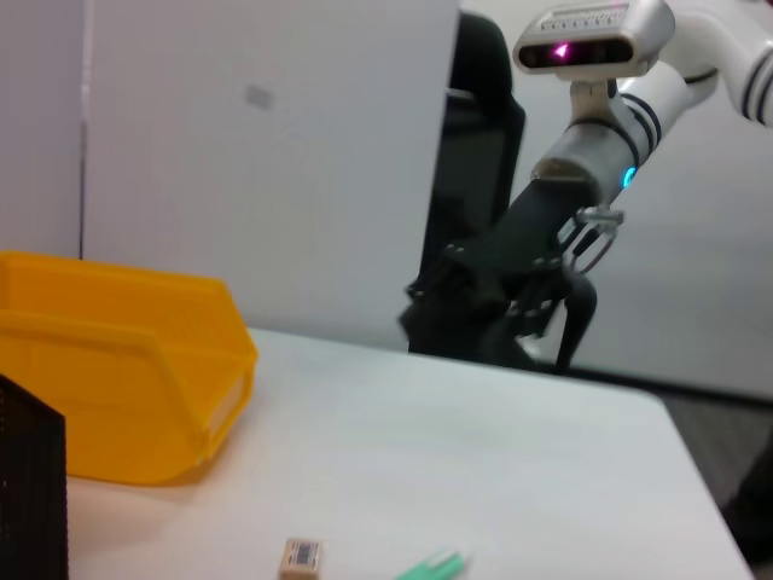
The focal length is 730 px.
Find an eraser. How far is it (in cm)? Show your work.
Location: (302, 556)
Endpoints: (283, 559), (320, 559)
Apparent span = 320 - 283 = 37 px
Physical span ~ 2.2 cm
Distance from the camera = focal length * physical span / apparent span = 730 * 2.2 / 37 = 43.4 cm
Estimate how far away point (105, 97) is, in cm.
83.0
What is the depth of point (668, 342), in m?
2.50
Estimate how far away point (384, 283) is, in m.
0.85
